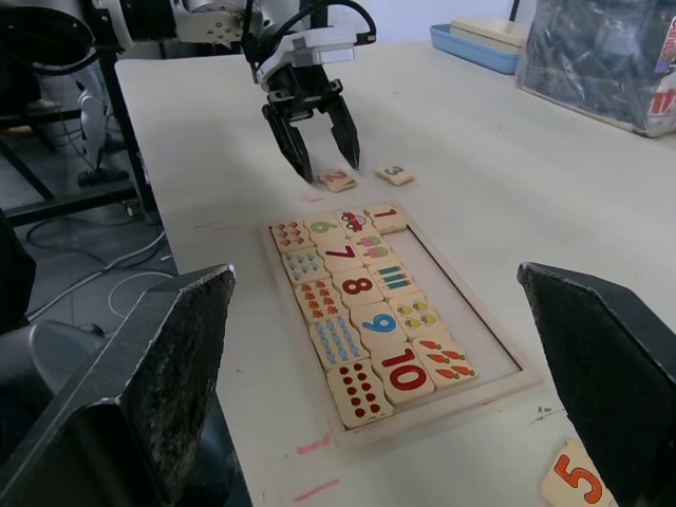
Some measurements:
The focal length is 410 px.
[request] Suppose a gap were cut just big enough for the puzzle board at (397, 317) to drop through. Could the tile at (355, 386) be dropped through it?
[reply] yes
[request] Is it false that the tile at (355, 386) is bigger than the puzzle board at (397, 317) in real life?
[reply] yes
